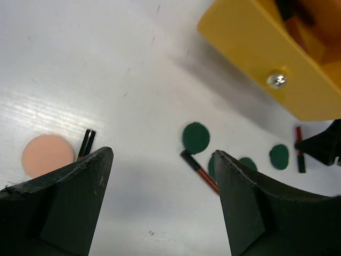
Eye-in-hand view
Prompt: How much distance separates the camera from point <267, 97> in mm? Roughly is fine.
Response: 430 millimeters

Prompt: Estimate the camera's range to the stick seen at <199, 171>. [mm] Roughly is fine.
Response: 346 millimeters

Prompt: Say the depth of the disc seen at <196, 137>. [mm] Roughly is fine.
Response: 350 millimeters

